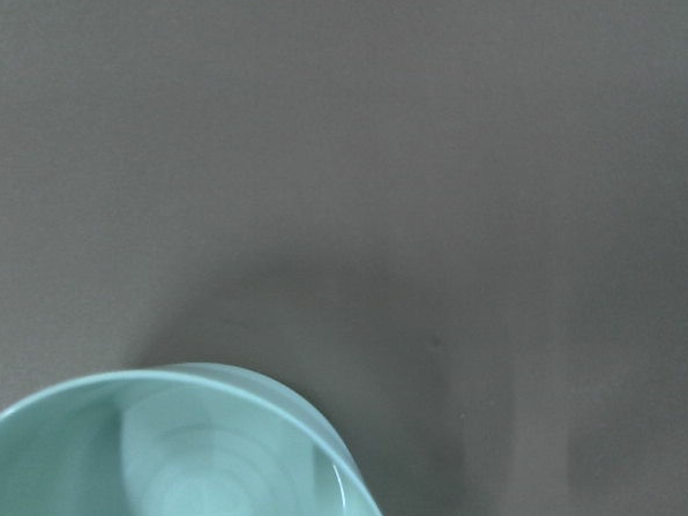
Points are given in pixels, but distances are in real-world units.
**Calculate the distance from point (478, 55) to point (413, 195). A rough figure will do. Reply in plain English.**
4cm

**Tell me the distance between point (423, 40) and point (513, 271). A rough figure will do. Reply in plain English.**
Estimated: 7cm.

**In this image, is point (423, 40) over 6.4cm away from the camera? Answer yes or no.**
Yes.

